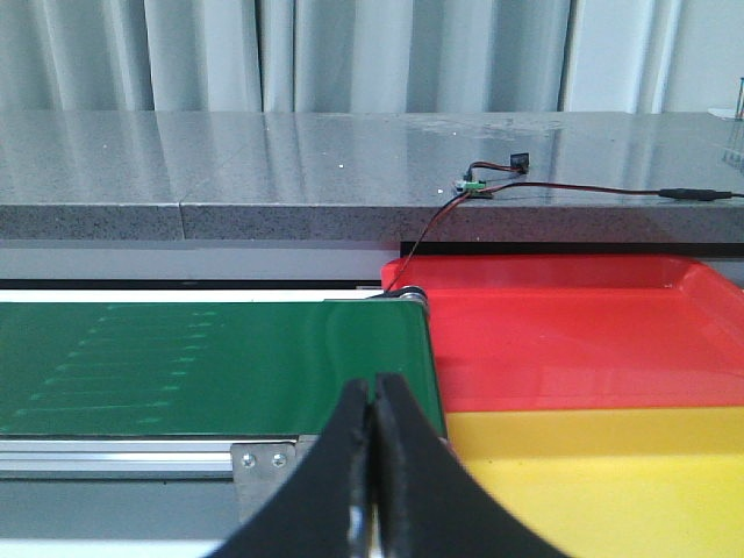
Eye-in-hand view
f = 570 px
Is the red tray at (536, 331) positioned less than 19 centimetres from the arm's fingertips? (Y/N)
N.
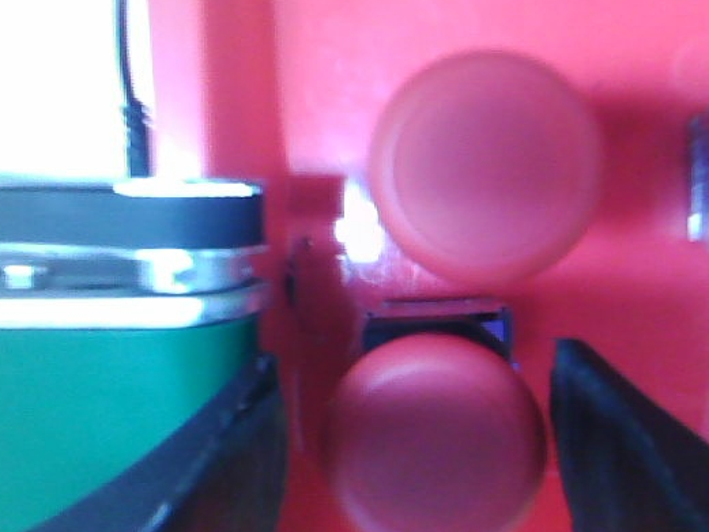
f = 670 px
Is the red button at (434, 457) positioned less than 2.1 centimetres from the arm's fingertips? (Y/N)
Y.
